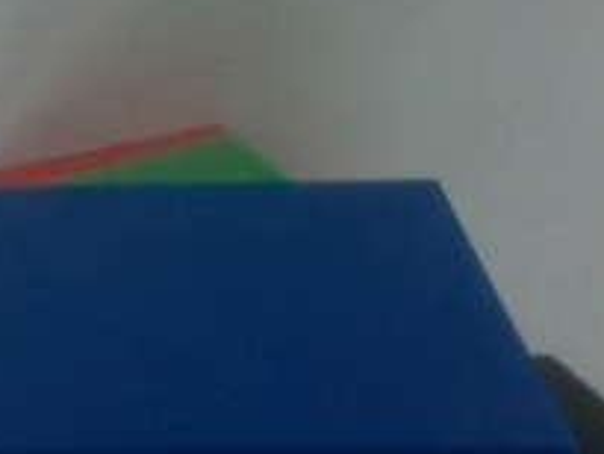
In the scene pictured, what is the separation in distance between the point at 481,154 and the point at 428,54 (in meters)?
0.02

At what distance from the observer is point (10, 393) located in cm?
12.0

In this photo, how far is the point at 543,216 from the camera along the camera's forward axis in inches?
10.70

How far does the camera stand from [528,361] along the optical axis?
0.419 feet

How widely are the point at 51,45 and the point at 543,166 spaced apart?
100 millimetres

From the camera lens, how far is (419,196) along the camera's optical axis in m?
0.24

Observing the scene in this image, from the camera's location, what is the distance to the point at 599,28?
0.877 ft

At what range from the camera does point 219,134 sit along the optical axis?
25.4 cm

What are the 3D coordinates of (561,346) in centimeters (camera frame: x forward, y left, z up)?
(27.8, -5.2, -2.4)

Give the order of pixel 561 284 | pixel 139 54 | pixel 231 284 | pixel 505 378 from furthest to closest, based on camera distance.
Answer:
pixel 561 284 > pixel 139 54 > pixel 231 284 > pixel 505 378

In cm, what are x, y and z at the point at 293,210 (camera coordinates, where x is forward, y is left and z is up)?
(20.3, 0.1, 0.2)

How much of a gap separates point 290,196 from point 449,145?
0.183 feet

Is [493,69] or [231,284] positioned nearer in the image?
[231,284]

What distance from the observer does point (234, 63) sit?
0.25 m

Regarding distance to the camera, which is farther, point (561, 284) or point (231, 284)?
point (561, 284)

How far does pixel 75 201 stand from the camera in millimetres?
197

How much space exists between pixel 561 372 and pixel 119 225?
0.07m

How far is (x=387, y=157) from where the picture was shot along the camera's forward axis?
0.861 ft

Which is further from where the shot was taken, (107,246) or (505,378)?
(107,246)

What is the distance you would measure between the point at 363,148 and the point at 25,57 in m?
0.07

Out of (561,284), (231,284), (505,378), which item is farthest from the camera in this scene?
(561,284)

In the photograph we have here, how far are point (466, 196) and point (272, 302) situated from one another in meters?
0.12

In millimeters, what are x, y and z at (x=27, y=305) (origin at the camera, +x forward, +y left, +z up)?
(145, 30, -9)
